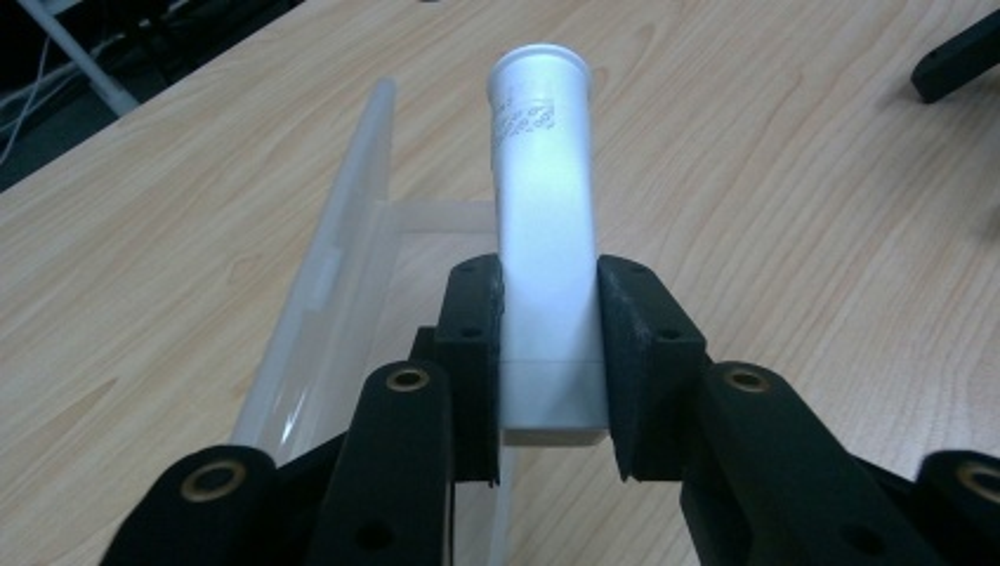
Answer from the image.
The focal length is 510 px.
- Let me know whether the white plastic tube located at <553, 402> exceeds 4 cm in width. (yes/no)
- No
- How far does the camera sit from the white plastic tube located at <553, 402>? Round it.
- The camera is 9 cm from the white plastic tube located at <553, 402>.
